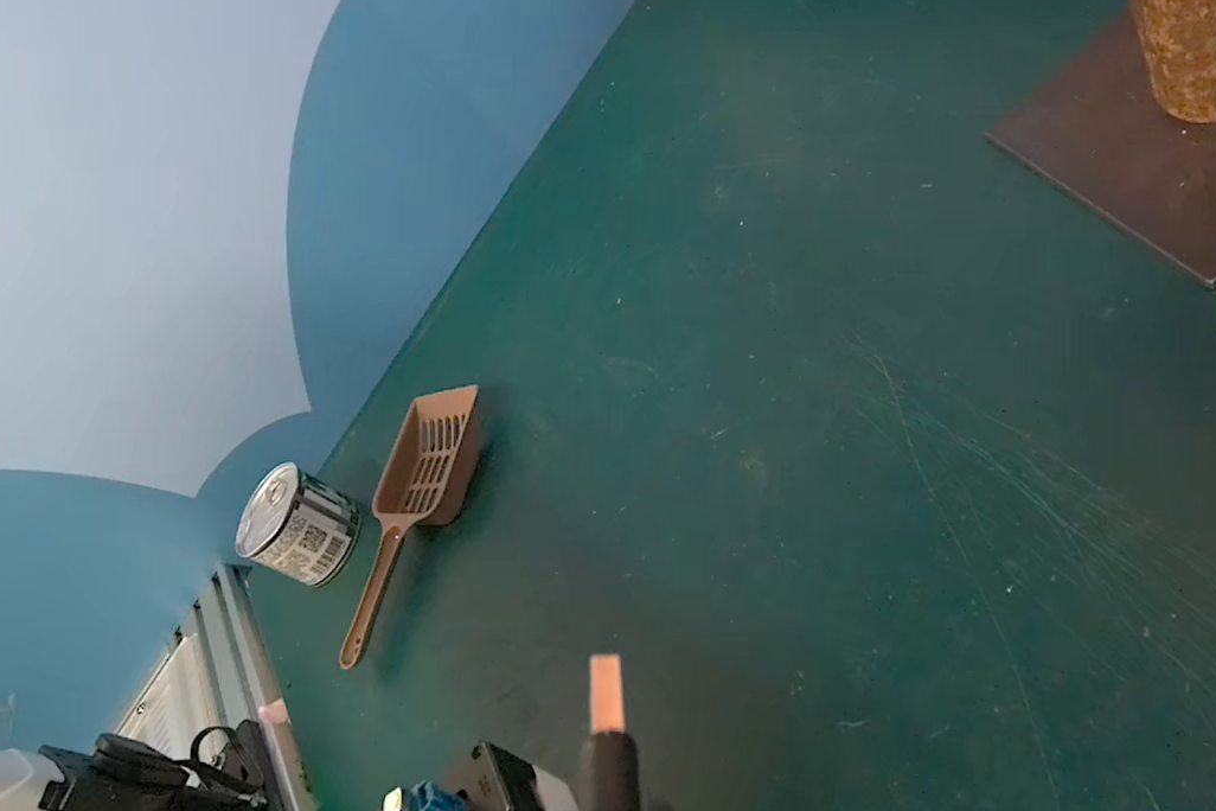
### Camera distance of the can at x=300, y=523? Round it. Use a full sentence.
Measured from the camera, the can at x=300, y=523 is 24 in away.

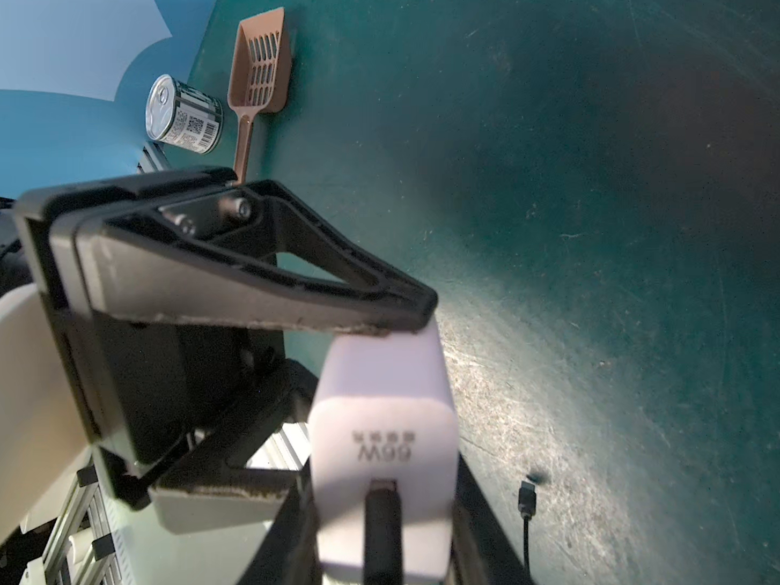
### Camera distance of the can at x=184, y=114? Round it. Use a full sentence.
Measured from the camera, the can at x=184, y=114 is 17 in away.

